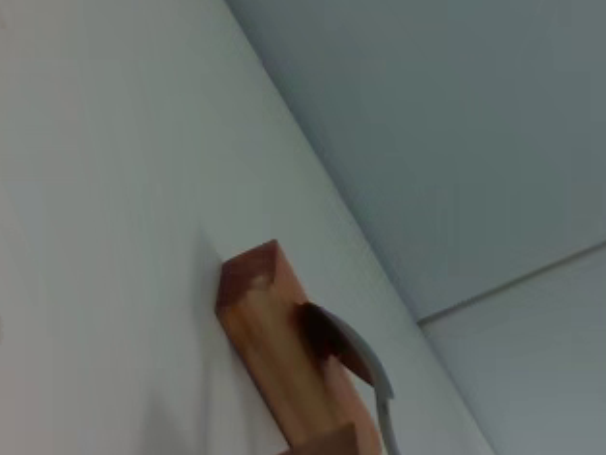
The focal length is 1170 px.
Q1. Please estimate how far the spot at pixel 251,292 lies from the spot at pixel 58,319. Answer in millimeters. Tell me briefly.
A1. distance from the spot at pixel 251,292 to the spot at pixel 58,319 is roughly 87 millimeters

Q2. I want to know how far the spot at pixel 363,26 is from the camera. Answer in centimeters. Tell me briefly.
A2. The spot at pixel 363,26 sits 53.2 centimeters from the camera.

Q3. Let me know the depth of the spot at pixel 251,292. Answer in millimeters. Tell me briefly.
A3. Along the camera's viewing axis, the spot at pixel 251,292 is 272 millimeters out.

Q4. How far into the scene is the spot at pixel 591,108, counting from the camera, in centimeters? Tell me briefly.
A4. The spot at pixel 591,108 is at a depth of 58.1 centimeters.

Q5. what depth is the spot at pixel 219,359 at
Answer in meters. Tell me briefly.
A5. The z-distance from the camera to the spot at pixel 219,359 is 0.263 meters.

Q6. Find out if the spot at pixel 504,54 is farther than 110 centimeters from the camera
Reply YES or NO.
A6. NO

